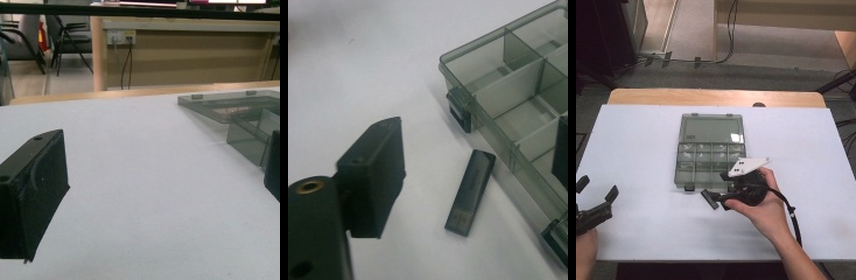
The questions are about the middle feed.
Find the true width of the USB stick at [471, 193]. Approximately 1.7 cm
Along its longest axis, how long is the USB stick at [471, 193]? Approximately 6.0 cm
